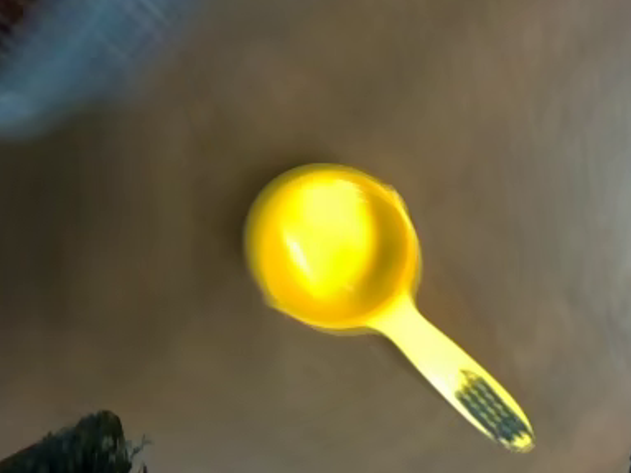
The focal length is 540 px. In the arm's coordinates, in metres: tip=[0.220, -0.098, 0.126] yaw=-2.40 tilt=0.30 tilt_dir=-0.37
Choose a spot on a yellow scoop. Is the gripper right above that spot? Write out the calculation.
Yellow scoop: at (331, 239)
Where the gripper would land: (433, 274)
Error right in the picture ≈ -0.046 m
Error up in the picture ≈ 0.015 m
Picture right, in the arm's axes = (cos(yaw), sin(yaw)) = (cos(-2.40), sin(-2.40)) = (-0.737, -0.675)
Picture up, in the arm's axes = (-sin(yaw), cos(yaw)) = (0.675, -0.737)
Move = error right × picture right + error up × picture up = -0.046 × (-0.737, -0.675) + 0.015 × (0.675, -0.737) = (0.044, 0.020) m
Target = tip + move = (0.220, -0.098) + (0.044, 0.020) = (0.264, -0.078) m
Length of the move = √(0.044² + 0.020²) = 0.048 m
Lined up (within 0.02 m)? 0.048 ≥ 0.02, so no
